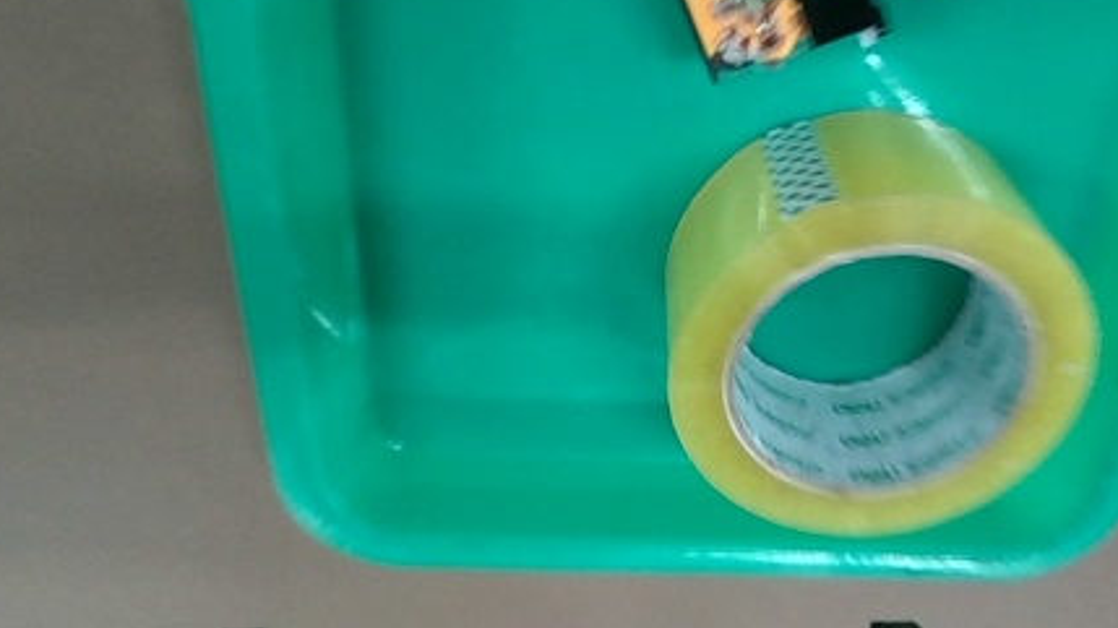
Teleop here, how wide is the tape @ (900, 449) so I can set the jaws? -> around 4.3 in
Where along the depth axis is the green tray @ (465, 110), counting from the camera? -> around 10.7 in
Estimate how far from the lens the tape @ (900, 449) is. -> around 11.6 in
